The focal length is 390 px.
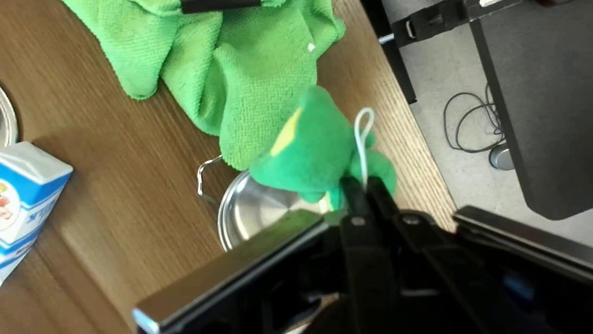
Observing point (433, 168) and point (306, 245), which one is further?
point (433, 168)

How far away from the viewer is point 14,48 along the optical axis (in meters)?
0.287

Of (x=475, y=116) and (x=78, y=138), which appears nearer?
(x=78, y=138)

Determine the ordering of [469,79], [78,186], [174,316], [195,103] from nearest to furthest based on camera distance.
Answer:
[174,316] < [195,103] < [78,186] < [469,79]

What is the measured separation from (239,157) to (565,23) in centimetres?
25.6

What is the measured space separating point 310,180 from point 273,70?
5.00 inches

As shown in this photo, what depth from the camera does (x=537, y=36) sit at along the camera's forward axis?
0.285m

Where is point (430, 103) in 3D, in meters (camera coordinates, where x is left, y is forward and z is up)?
(-0.347, 1.012, 0.165)

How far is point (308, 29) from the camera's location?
0.274 metres

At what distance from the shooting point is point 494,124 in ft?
3.359

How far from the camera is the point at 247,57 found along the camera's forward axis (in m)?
0.272

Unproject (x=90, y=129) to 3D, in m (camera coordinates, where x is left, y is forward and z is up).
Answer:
(0.156, 0.300, 0.029)

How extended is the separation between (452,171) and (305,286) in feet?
3.364

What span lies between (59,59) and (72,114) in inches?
1.59

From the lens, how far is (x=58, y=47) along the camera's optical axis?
288 mm

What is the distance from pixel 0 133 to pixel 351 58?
0.269 m

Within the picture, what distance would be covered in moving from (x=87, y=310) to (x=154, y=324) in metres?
0.305

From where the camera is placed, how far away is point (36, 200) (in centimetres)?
26.6

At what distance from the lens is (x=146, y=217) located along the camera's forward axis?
31.5 centimetres

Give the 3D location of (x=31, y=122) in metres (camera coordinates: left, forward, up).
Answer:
(0.199, 0.299, 0.034)

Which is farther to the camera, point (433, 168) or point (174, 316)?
point (433, 168)

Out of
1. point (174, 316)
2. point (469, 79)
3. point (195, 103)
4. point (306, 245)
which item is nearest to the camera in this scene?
point (174, 316)

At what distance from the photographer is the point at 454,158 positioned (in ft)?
3.421
